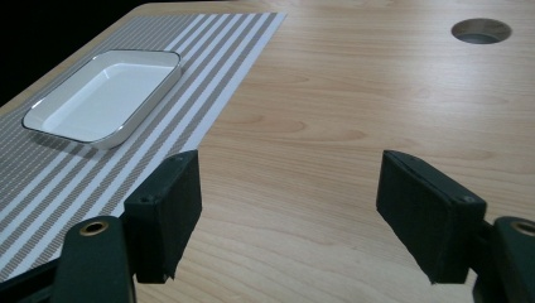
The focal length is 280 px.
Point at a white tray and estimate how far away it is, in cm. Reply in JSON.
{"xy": [94, 110], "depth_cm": 32.1}
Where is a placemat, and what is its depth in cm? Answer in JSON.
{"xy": [67, 181], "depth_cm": 25.3}
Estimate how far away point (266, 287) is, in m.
0.162
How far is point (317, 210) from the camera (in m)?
0.187
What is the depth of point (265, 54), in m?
0.323
